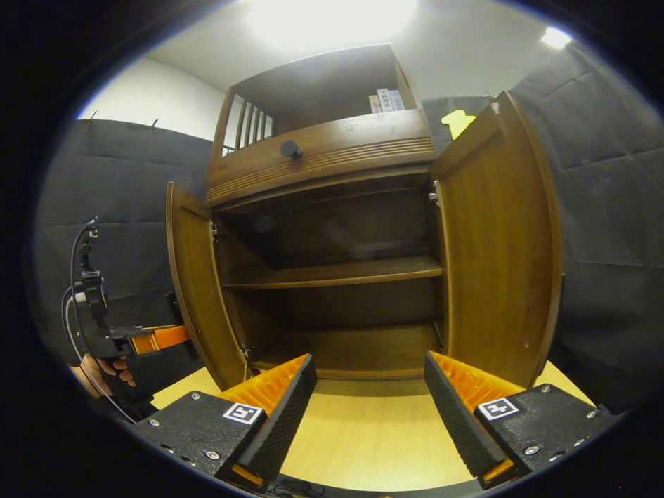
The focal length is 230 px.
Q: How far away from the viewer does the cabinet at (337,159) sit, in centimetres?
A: 41.8 centimetres.
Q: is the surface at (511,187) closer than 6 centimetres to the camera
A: No.
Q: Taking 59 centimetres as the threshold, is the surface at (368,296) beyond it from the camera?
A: Yes.
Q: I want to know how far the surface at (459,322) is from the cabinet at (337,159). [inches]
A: 16.5 inches.
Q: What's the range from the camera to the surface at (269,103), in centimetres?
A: 72.6 centimetres.
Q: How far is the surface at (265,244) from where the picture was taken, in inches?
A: 31.2 inches.
